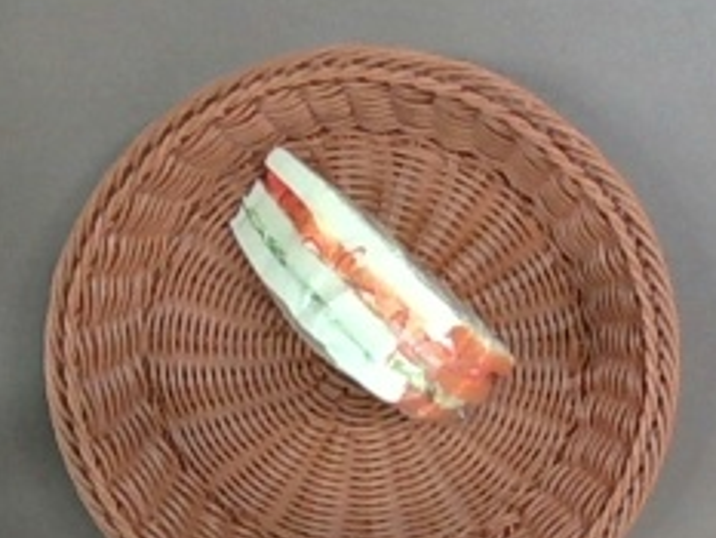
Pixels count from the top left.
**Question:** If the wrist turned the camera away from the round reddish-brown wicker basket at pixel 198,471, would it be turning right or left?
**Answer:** right

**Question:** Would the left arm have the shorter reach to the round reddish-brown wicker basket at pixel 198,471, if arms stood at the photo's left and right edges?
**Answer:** yes

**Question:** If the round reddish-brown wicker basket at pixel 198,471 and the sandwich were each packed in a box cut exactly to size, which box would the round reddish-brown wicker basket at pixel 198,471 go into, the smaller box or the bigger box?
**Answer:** the bigger box

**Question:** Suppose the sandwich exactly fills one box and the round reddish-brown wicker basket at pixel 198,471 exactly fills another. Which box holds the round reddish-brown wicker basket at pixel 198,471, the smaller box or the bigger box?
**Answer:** the bigger box

